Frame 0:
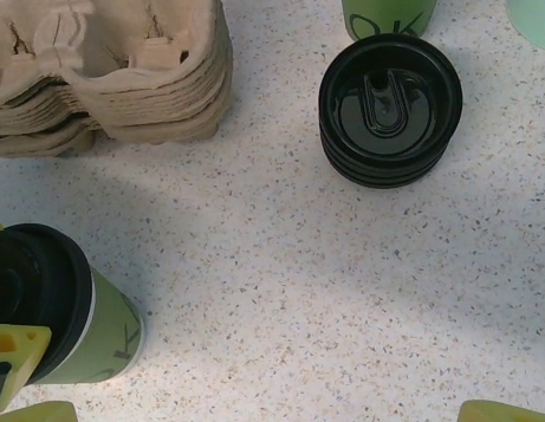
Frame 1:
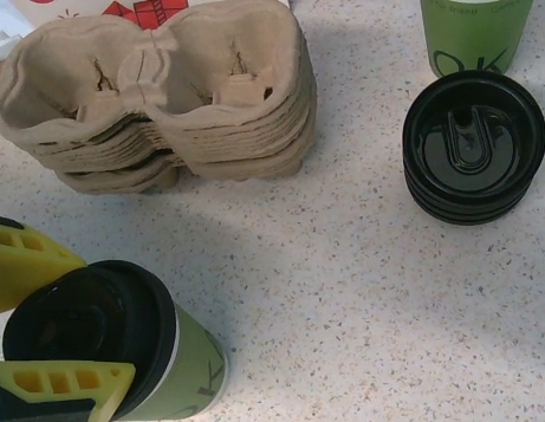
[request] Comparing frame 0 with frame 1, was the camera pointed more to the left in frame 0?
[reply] No.
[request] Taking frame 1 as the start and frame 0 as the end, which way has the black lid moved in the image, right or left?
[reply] Left.
